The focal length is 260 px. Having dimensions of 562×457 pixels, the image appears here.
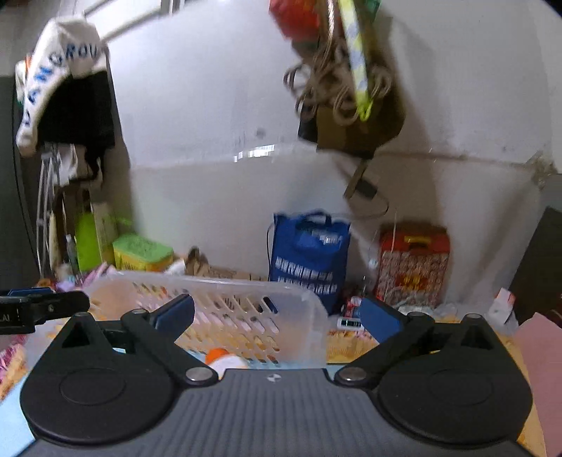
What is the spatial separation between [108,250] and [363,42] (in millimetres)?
1212

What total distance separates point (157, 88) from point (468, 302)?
1.592 metres

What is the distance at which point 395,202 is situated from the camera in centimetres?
83.6

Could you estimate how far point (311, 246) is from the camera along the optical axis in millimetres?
794

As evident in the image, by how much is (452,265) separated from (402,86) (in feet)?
2.261

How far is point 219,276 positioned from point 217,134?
0.562 meters

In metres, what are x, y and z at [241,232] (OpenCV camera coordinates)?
(-0.142, -0.011, 1.003)

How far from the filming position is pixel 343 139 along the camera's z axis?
60.5 cm

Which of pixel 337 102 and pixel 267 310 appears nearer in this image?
pixel 267 310

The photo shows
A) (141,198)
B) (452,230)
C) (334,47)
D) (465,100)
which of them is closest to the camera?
(334,47)

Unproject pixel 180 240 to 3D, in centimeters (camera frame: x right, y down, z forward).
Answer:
(-42.2, 2.5, 108.0)

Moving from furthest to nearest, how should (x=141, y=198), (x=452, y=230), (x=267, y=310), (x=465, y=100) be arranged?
(x=141, y=198)
(x=452, y=230)
(x=465, y=100)
(x=267, y=310)

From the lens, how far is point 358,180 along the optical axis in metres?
0.810

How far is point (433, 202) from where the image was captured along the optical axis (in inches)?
31.53

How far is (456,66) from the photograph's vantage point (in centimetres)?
61.2

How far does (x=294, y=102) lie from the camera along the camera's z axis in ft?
2.633

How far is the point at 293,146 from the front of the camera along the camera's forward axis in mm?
855

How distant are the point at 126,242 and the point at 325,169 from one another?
89.4cm

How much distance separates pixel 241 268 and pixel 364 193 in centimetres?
56.5

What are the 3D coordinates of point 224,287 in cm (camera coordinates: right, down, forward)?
(-6.0, 5.8, 28.4)

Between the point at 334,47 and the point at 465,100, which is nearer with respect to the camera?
the point at 334,47

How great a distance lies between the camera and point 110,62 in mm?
865

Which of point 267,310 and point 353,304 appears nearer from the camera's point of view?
point 267,310
